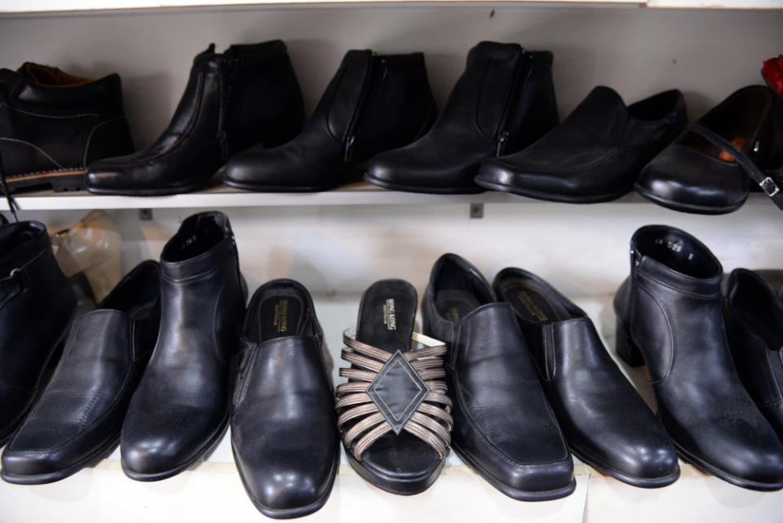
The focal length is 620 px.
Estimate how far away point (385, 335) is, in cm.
60.4
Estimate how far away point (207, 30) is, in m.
0.660
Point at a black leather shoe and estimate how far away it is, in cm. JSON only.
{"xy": [188, 352], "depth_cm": 55.0}
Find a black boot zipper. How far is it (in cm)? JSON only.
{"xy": [359, 110], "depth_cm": 61.5}
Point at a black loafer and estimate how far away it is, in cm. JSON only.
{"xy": [495, 387], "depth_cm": 52.7}
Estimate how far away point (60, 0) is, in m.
0.495
